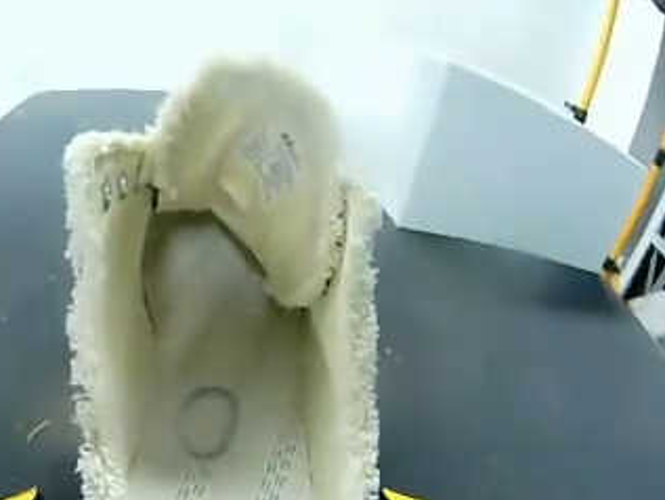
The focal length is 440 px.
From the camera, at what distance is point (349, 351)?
11.5 centimetres

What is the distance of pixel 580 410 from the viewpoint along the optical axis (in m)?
0.241

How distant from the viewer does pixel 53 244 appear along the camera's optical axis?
224 millimetres

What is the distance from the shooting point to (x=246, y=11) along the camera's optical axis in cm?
130.0

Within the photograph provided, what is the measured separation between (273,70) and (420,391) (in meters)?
0.159

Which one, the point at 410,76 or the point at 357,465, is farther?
the point at 410,76

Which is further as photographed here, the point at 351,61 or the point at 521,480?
the point at 351,61

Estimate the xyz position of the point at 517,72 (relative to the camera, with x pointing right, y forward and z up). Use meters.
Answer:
(0.796, 1.630, 0.753)

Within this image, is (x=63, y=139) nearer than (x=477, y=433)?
No

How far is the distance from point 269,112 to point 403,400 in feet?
0.465

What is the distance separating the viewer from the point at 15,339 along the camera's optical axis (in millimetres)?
159

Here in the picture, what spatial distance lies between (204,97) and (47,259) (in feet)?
0.509

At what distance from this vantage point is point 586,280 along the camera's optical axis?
42.7cm

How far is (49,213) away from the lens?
25.3 centimetres

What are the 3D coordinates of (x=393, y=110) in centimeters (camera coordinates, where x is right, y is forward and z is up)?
(5.9, 38.2, 12.4)

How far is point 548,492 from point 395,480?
9.0 centimetres

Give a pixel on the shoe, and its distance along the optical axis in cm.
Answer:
(223, 372), 16.2 cm

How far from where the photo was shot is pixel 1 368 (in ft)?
0.470
